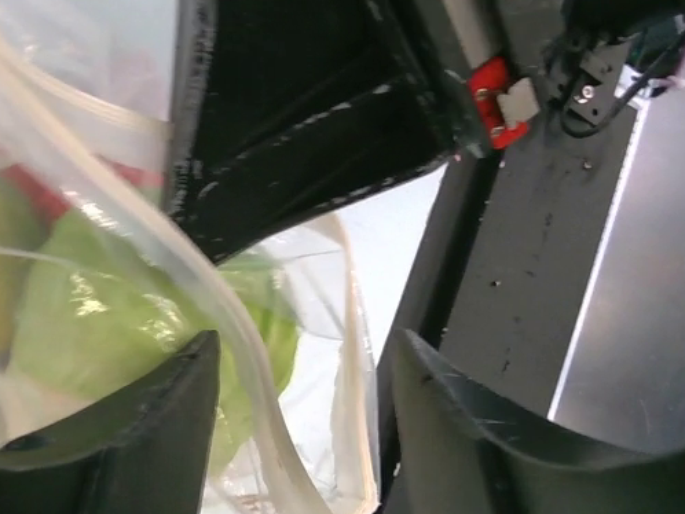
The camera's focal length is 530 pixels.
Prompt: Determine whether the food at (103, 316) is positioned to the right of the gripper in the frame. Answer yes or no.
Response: No

